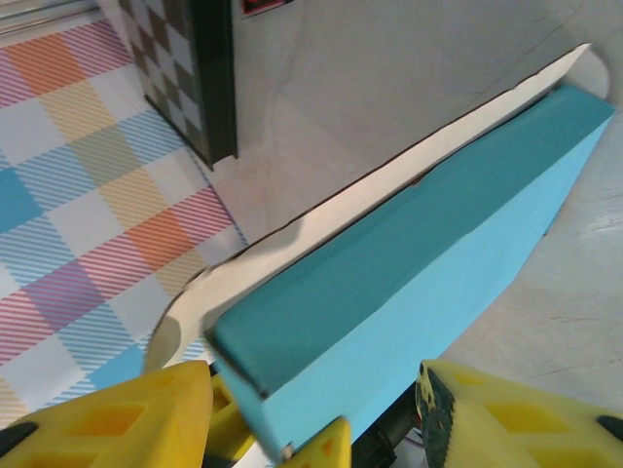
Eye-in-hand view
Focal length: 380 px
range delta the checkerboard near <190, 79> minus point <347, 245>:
28 cm.
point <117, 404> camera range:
7 cm.
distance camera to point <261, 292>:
12 cm.
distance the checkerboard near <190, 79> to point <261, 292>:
37 cm.
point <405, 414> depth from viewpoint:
48 cm.
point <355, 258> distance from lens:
13 cm.
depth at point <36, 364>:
60 cm.
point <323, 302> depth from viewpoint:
12 cm.
